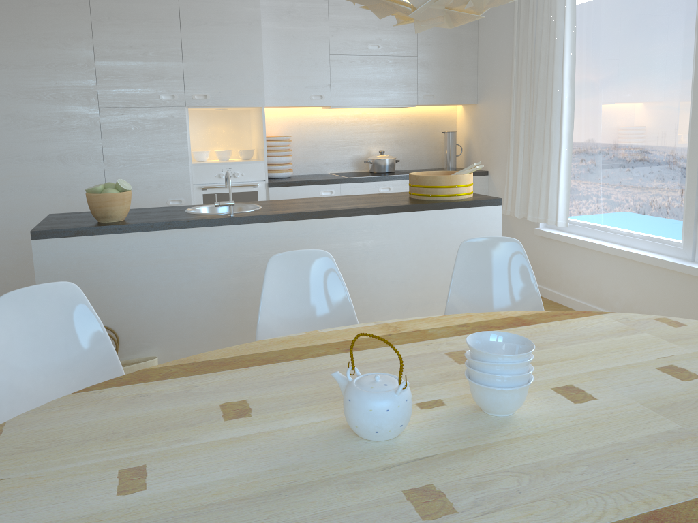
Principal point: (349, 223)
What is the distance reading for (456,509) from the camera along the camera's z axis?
1020mm

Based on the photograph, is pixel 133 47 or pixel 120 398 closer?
pixel 120 398

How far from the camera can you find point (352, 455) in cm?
119

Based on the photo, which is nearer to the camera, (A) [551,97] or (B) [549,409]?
(B) [549,409]

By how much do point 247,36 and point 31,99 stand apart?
1.59m

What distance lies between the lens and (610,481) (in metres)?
1.09

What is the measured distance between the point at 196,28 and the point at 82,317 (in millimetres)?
3032

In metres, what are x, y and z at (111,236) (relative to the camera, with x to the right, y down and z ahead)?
(-1.09, 0.06, 2.77)

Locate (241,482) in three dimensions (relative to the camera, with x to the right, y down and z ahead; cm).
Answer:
(-20, 48, 111)

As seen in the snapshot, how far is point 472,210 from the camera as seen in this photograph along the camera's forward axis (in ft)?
11.0

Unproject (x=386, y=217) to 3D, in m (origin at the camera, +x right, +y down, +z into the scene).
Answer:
(0.20, -0.03, 3.20)

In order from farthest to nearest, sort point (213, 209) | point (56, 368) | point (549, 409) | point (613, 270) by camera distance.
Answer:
point (613, 270) > point (213, 209) > point (56, 368) > point (549, 409)

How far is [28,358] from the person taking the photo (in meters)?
1.85

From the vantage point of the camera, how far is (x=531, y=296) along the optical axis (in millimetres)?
2492

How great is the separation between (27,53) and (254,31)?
158 cm

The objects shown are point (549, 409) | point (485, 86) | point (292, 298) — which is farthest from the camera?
point (485, 86)

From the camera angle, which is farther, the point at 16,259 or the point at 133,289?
the point at 16,259

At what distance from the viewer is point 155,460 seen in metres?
1.19

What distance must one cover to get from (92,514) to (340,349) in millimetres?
852

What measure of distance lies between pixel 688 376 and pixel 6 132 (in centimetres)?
427

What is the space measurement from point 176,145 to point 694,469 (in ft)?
13.3

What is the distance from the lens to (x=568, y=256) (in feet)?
14.7

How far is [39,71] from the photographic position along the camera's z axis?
4158mm
